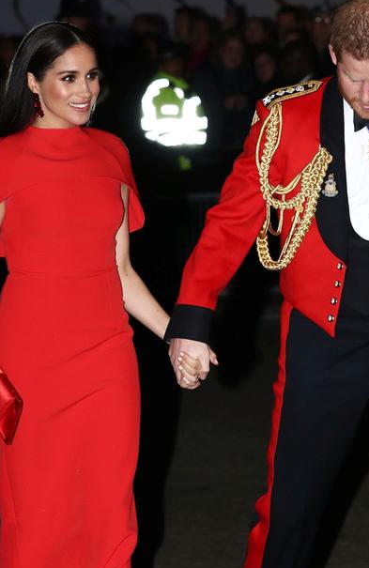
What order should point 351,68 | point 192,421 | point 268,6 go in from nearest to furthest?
point 351,68, point 192,421, point 268,6

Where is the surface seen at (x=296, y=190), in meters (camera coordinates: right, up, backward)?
(0.29, 0.24, -8.78)

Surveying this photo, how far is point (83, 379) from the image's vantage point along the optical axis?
29.5 feet

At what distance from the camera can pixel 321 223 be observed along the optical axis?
8812mm

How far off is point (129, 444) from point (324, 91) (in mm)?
1084

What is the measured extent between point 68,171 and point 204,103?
20618mm

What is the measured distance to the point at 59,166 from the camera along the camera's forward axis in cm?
900

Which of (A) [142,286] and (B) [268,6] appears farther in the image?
(B) [268,6]

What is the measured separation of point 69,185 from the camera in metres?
8.99

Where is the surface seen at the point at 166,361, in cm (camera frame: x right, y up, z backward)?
(-11, -49, -2103)

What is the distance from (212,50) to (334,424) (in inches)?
1019

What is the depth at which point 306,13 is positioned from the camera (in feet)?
124

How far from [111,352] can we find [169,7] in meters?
37.5

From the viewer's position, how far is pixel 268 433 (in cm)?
1722

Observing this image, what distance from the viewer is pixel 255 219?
351 inches

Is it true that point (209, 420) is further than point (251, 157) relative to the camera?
Yes

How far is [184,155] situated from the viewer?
26865 millimetres

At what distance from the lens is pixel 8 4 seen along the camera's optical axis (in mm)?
44755

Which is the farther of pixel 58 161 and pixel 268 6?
pixel 268 6

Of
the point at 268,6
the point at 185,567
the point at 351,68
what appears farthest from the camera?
the point at 268,6

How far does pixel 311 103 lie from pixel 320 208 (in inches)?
11.8

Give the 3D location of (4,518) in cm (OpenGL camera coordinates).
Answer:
(-49, -64, -912)

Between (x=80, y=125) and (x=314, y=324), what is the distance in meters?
0.84
